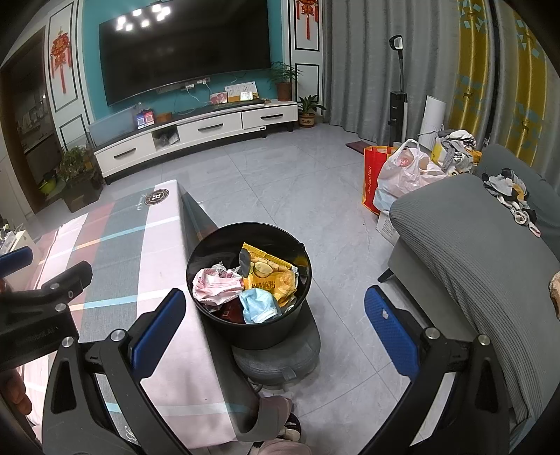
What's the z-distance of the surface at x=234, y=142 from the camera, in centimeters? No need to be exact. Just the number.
196
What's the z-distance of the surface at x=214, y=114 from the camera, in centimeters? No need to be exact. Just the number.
166
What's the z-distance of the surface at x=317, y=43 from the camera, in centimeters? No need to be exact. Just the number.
176
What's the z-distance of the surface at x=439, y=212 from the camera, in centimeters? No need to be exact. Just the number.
50
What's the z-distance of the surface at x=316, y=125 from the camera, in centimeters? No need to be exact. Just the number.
232
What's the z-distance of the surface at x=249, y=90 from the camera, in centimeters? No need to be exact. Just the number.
187
